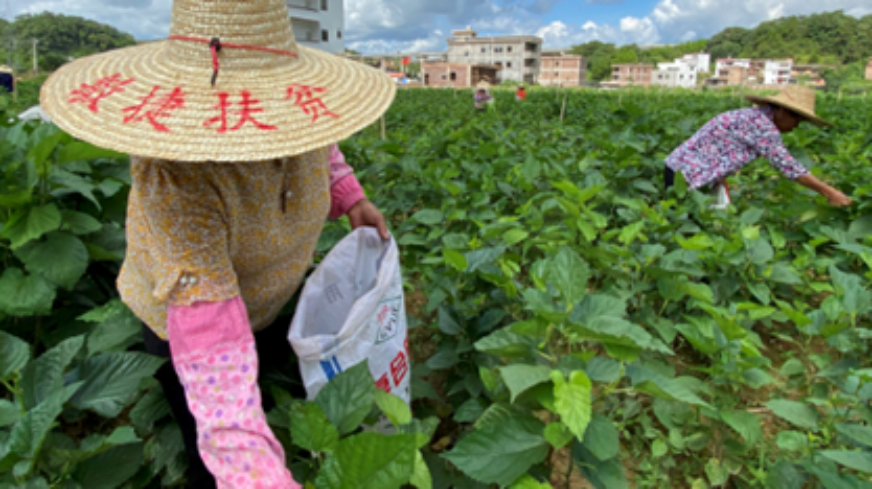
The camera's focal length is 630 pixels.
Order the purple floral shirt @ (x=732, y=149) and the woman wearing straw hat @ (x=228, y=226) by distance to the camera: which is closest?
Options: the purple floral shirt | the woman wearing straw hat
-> the woman wearing straw hat
